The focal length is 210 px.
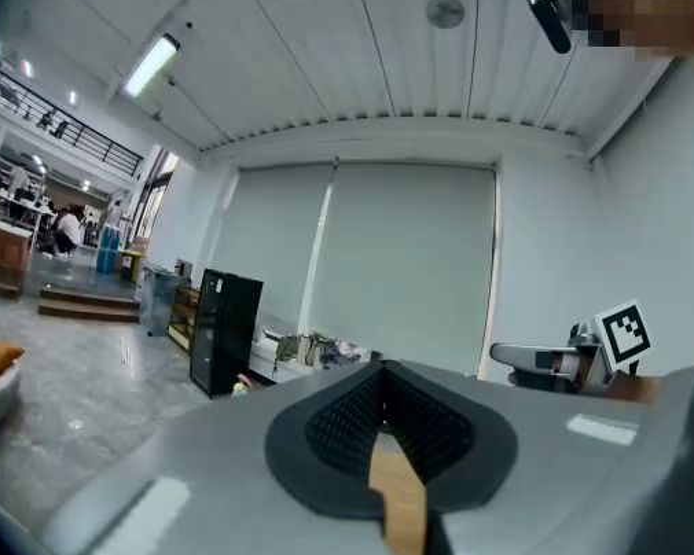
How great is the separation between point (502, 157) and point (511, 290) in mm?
1253

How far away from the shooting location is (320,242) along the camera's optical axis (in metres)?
2.228

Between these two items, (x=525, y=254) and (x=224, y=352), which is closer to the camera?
(x=525, y=254)

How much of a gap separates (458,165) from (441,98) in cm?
68.2

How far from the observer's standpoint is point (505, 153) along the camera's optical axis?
1380mm

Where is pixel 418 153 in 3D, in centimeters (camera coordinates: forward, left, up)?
(182.6, -70.6, 128.7)

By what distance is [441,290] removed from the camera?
65.95 inches

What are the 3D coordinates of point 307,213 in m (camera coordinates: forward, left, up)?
(2.361, 0.476, 0.736)

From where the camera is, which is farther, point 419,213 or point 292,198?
point 292,198

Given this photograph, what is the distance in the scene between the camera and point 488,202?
1566mm

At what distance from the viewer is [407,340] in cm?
174.9

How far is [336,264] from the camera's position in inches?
83.52

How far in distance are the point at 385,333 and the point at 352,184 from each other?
62.90 inches

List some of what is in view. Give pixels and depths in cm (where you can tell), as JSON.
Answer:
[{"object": "black cabinet", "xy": [226, 329], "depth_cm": 165.5}, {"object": "white slatted ceiling", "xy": [396, 47]}]

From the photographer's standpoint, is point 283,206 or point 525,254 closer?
point 525,254

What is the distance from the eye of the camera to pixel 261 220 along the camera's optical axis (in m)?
2.644

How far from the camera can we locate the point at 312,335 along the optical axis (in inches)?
79.19

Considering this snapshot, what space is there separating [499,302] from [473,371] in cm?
63.9
